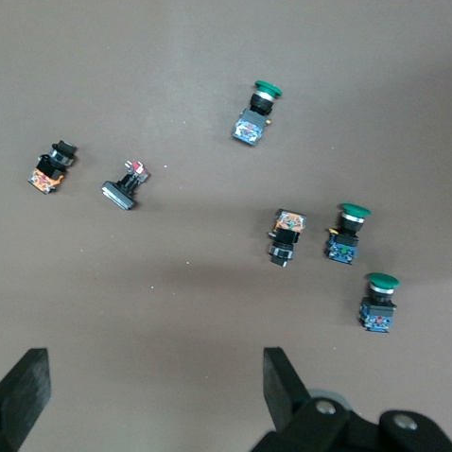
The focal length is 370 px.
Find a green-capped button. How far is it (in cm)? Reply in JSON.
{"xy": [382, 281], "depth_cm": 50.3}
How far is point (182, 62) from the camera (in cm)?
49.8
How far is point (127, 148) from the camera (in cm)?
52.8
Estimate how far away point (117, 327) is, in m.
0.583
